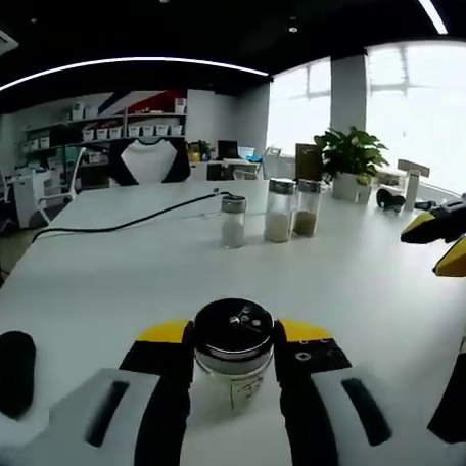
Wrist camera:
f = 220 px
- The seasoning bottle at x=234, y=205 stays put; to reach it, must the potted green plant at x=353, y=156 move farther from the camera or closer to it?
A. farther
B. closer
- B. closer
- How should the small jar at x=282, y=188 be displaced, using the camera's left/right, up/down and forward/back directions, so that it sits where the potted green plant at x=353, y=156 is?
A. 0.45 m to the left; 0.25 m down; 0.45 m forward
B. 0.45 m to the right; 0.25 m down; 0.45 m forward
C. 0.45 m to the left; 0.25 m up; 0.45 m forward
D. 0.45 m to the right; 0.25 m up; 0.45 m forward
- D. 0.45 m to the right; 0.25 m up; 0.45 m forward
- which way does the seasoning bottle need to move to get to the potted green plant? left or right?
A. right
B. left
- A. right
